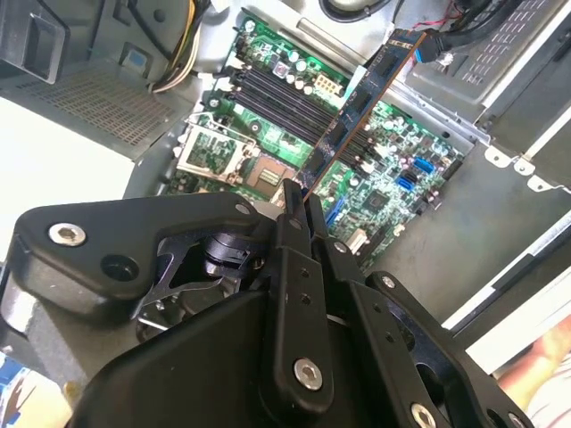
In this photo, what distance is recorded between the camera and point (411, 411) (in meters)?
0.063

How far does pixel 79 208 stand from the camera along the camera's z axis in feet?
0.250

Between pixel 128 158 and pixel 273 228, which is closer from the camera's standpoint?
pixel 273 228

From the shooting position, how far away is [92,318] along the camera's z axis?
6.5cm

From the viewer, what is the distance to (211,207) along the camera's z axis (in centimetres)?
10.5

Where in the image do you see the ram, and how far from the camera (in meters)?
(366, 98), 0.142 meters

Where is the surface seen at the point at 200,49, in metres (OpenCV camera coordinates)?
(-0.074, -0.144, 0.309)

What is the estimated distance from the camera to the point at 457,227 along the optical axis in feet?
1.049

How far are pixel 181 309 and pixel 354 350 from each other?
24.2 centimetres

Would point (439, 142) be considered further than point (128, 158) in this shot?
Yes

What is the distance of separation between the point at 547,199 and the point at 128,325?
0.935ft

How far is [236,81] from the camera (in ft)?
1.003

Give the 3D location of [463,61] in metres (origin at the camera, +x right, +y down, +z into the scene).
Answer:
(0.122, -0.104, 0.239)

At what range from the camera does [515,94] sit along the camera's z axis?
0.324 metres

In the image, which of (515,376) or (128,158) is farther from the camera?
(515,376)

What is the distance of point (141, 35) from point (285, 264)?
297mm

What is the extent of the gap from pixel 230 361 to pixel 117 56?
330 mm

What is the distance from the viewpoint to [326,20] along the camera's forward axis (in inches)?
11.86
